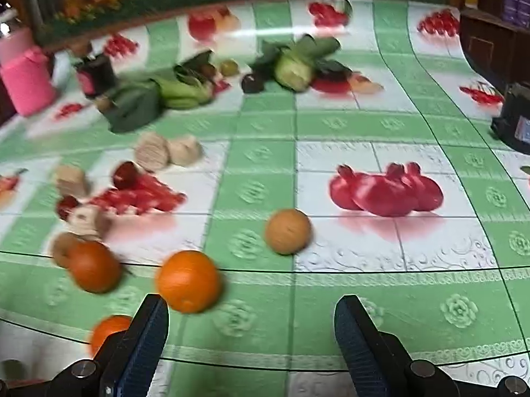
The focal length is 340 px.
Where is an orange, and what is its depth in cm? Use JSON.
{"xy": [188, 278], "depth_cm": 16.4}
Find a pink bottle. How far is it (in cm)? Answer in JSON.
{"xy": [24, 76], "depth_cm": 42.4}
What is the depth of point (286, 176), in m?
0.256
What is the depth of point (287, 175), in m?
0.257
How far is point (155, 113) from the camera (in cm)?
35.0
